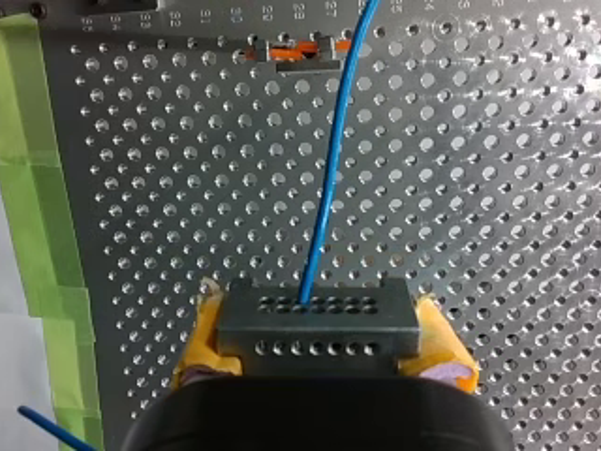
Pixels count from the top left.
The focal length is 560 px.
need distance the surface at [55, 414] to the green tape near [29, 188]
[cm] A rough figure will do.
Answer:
The vector from the surface at [55, 414] to the green tape near [29, 188] has a length of 19 centimeters.
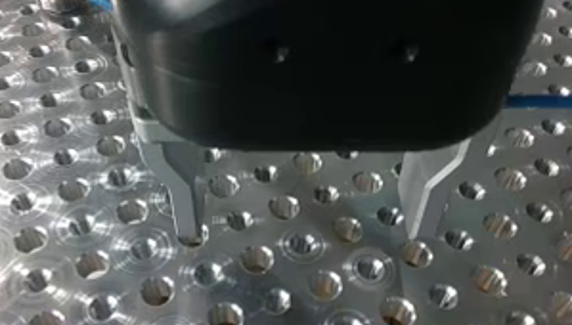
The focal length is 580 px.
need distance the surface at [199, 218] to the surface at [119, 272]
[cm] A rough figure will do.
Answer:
The vector from the surface at [199, 218] to the surface at [119, 272] has a length of 3 centimeters.
